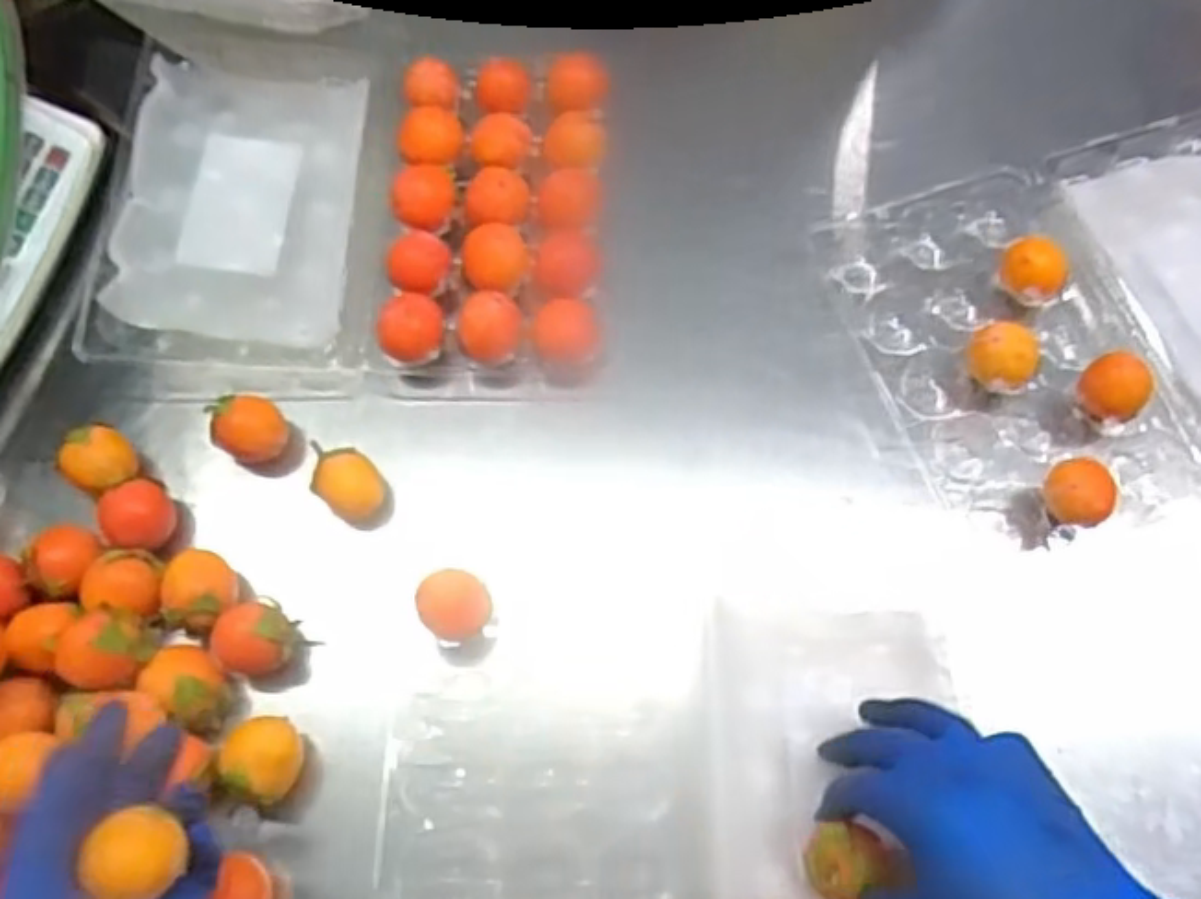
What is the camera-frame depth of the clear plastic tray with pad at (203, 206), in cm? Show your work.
Edges: (189, 62), (189, 399)
True span across the line of sight ≈ 21.2 cm
Apparent span = 399 − 62 = 337 px
Focal length ≈ 1030 px
Distance = focal length × true span / apparent span = 1030 × 21.2 / 337 = 64.8 cm
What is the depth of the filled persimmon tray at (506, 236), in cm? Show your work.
Edges: (492, 57), (490, 372)
True span across the line of sight ≈ 20.1 cm
Apparent span = √((492 − 490)² + (372 − 57)²) = 315 px
Distance = focal length × true span / apparent span = 1030 × 20.1 / 315 = 65.7 cm
